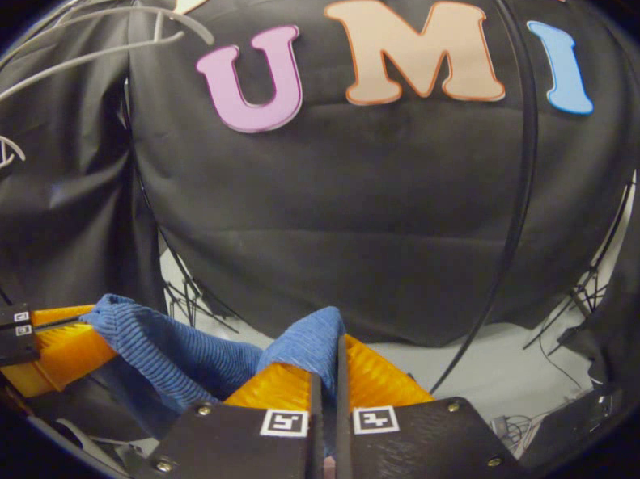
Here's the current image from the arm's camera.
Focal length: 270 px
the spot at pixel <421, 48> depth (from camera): 36.2 cm
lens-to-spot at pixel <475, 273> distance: 65.6 cm
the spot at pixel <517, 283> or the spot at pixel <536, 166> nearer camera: the spot at pixel <536, 166>
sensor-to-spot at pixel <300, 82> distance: 48.4 cm
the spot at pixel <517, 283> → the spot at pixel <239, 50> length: 115.1 cm
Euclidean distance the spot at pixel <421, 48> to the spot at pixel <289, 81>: 30.9 cm
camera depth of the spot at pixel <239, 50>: 45.4 cm
